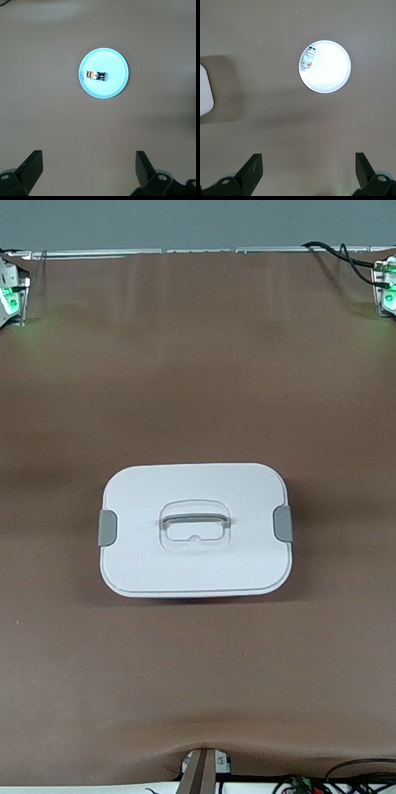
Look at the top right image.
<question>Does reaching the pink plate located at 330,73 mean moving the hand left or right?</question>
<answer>I'm going with right.</answer>
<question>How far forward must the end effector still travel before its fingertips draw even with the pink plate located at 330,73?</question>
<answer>Close to 431 millimetres.</answer>
